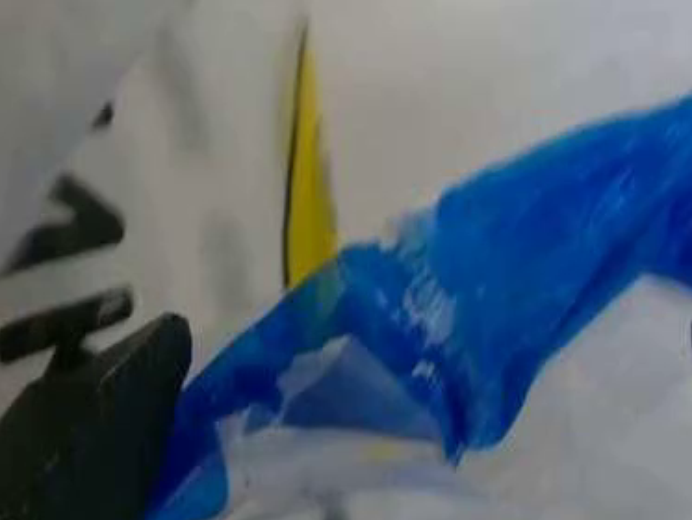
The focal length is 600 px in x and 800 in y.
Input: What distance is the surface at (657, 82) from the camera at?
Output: It's 22.0cm away.
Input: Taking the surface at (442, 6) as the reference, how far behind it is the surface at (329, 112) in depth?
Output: Estimated 4.4cm.
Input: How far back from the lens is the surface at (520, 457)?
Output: Estimated at 23.1cm.
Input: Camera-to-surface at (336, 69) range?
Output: 33.4cm or so.
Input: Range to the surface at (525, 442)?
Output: Estimated at 23.0cm.
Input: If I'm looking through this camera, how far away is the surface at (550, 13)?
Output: About 25.2cm from the camera.
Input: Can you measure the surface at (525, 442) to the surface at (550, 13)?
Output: Straight line: 13.3cm.
